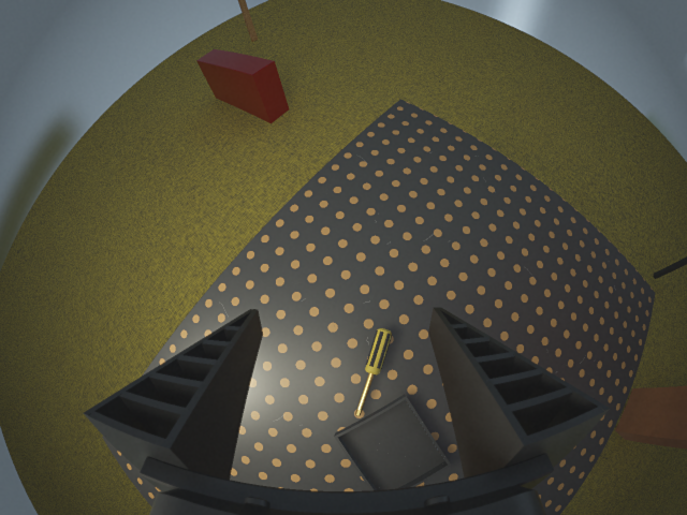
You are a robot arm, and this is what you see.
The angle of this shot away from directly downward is 21 degrees.
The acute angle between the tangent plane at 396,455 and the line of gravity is 90 degrees.
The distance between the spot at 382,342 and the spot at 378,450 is 17 centimeters.
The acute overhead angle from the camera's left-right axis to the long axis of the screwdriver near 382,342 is 72 degrees.
